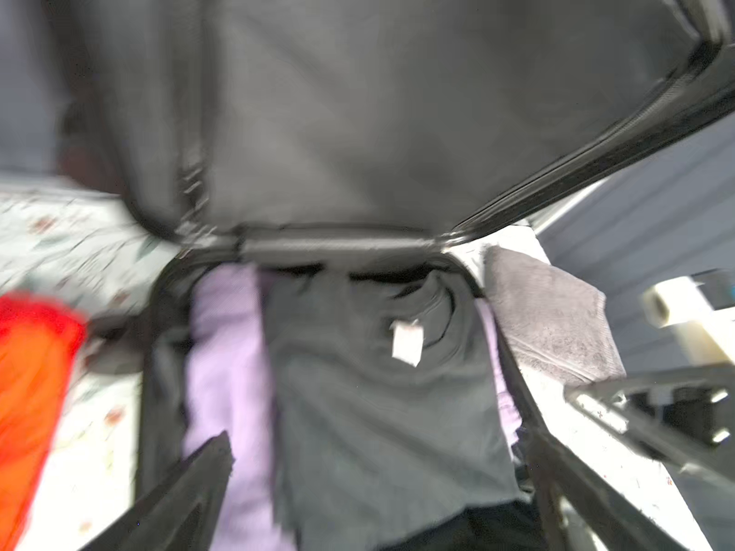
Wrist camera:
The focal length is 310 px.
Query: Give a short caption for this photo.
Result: Open suitcase packed with folded clothes
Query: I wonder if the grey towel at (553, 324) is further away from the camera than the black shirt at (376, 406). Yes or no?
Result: Yes
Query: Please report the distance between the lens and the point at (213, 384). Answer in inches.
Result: The camera is 9.5 inches from the point at (213, 384).
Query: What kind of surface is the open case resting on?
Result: It is resting on a white surface with a floral pattern.
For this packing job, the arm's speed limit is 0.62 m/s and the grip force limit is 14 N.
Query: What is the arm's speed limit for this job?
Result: The arm's speed limit is 0.62 m/s.
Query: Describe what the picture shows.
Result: An open black suitcase holds a dark folded shirt and purple fabric, with a grey folded cloth to its right, something bright orange-red to its left, and gripper parts at the edges of the view.
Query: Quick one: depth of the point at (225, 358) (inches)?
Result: Somewhere near 9.7 inches.
